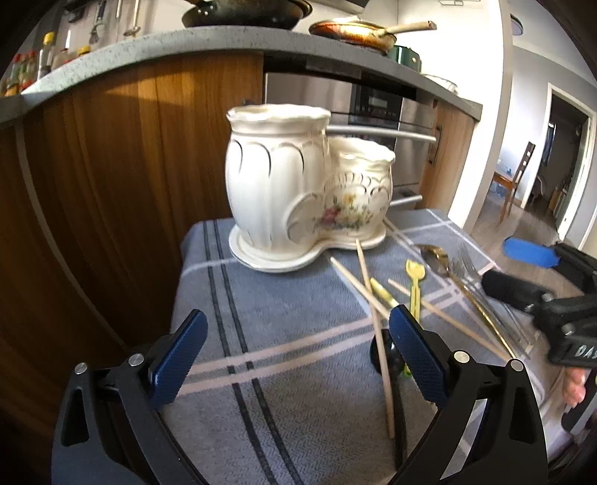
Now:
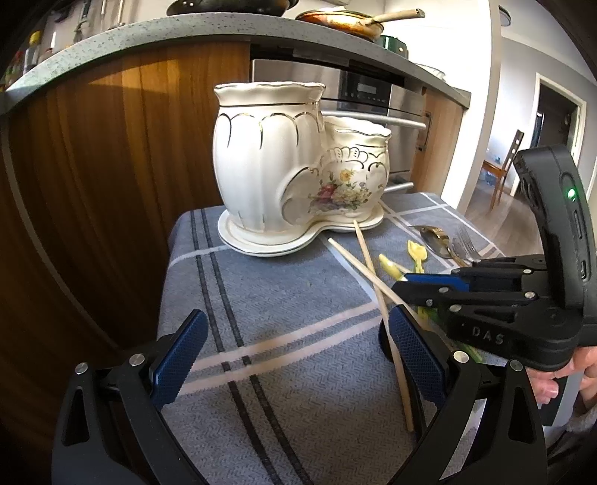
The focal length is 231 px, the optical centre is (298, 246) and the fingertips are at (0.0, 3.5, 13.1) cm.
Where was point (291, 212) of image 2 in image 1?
[296, 233]
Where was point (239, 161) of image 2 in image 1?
[250, 186]
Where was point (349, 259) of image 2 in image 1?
[348, 277]
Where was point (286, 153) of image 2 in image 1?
[293, 180]
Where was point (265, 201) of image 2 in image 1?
[272, 223]
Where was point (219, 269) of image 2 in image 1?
[228, 281]
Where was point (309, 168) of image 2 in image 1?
[314, 193]
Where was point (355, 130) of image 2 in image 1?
[359, 156]
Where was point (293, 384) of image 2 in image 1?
[290, 388]
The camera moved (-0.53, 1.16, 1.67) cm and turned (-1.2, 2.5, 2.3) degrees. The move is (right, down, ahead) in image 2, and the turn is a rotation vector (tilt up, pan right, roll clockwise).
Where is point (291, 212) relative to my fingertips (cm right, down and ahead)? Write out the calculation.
Same point in image 1: (296, 233)
Lens distortion: small
With the camera's turn undone = (296, 233) rotated by (1.2, -2.5, -2.3) degrees = (285, 228)
Parallax in y = 228 - 212 = 16 px
Pixels from centre = 228 - 246 = -18 px
Depth = (focal length * move down - pixels from centre * move ahead) / parallax = (231 * 1.16 - (-18) * 1.67) / 16 = (267.96 - (-30.06)) / 16 = 298.02 / 16 = 18.6 cm
Right of the camera = (x - centre x) * depth / focal length = (291 - 298) * 18.6 / 231 = -0.6 cm
Down from the camera = (y - centre y) * depth / focal length = (212 - 246) * 18.6 / 231 = -2.7 cm
From the fingertips = (right, down, depth) - fingertips = (-0.6, -2.7, 18.6) - (0.0, 3.5, 13.1) = (-0.6, -6.2, 5.5) cm
Between the fingers? no
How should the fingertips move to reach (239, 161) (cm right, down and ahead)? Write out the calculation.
Same point in image 1: (250, 186)
Lens distortion: too large to triangulate
Depth ≈ 14.5 cm
Right of the camera ≈ -4.0 cm
Down from the camera ≈ -5.7 cm
From the fingertips = (right, down, depth) - fingertips = (-4.0, -5.7, 14.5) - (0.0, 3.5, 13.1) = (-4.0, -9.2, 1.4) cm
Between the fingers? no
